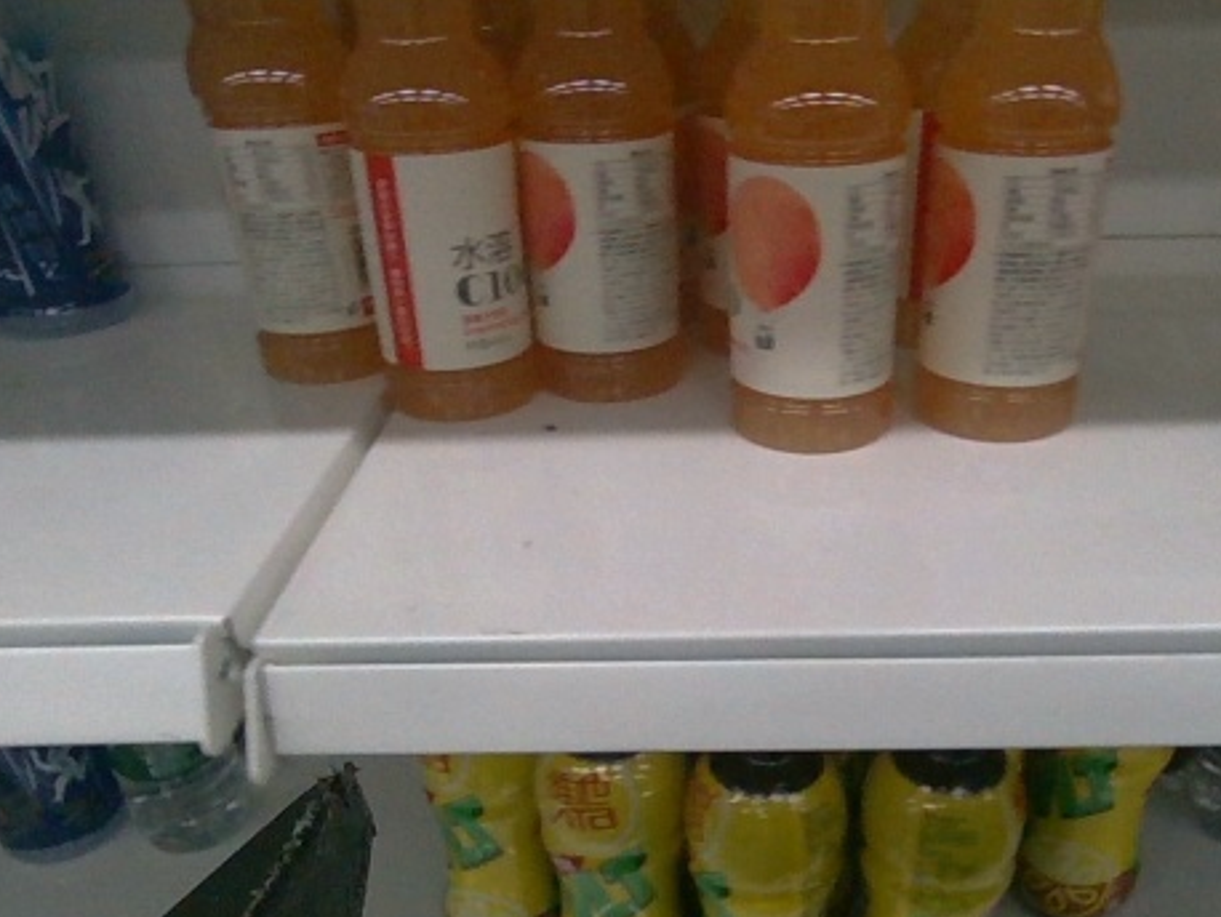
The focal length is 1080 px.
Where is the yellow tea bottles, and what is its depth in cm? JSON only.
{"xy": [766, 915], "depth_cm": 44.3}
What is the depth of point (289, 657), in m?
0.31
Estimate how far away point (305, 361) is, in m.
0.46
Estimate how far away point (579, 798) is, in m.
0.44
